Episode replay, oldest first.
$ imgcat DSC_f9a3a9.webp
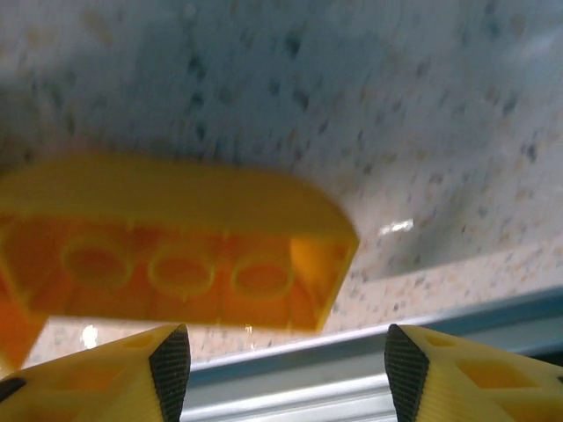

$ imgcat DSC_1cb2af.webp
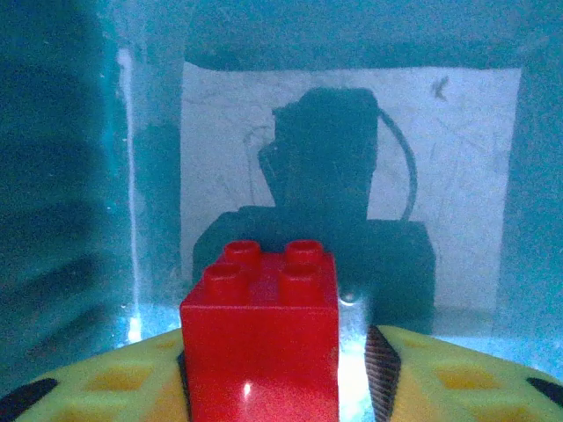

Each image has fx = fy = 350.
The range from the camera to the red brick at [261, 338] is 6.8 centimetres.
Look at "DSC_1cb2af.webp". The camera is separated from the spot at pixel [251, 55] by 8.7 centimetres.
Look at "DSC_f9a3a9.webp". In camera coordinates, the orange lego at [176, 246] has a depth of 6.5 centimetres.
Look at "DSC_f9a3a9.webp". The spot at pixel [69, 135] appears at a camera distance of 7.0 centimetres.
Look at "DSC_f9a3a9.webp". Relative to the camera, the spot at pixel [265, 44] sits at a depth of 6.1 centimetres.
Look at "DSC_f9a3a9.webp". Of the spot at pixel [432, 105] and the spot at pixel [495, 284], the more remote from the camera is the spot at pixel [495, 284].
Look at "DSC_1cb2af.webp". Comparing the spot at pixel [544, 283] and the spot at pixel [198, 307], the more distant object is the spot at pixel [544, 283].
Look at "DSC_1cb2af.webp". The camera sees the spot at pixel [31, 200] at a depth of 7.6 centimetres.
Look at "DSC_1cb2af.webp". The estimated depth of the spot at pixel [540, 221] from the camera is 8.8 centimetres.
